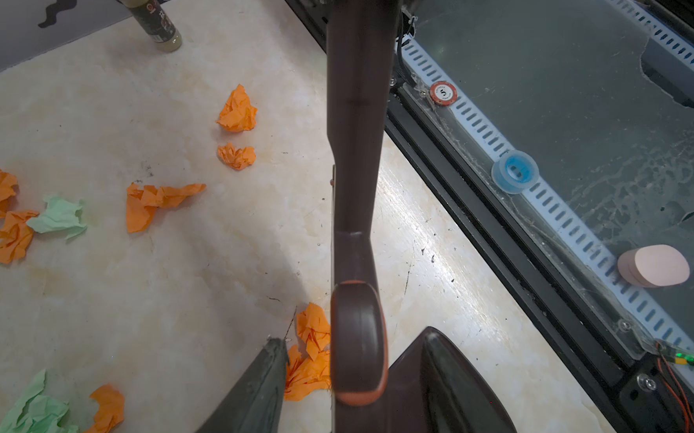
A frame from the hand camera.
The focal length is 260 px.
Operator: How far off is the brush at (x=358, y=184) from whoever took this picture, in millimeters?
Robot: 95 millimeters.
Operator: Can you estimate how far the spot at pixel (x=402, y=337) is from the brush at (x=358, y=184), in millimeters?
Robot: 245 millimeters.
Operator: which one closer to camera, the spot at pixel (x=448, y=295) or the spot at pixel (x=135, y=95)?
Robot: The spot at pixel (x=448, y=295).
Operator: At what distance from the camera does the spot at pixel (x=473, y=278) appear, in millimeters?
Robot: 309 millimeters.
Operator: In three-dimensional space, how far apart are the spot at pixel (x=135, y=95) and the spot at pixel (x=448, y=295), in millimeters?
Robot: 489 millimeters.
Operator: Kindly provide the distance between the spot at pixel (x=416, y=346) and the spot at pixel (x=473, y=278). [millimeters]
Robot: 99 millimeters.
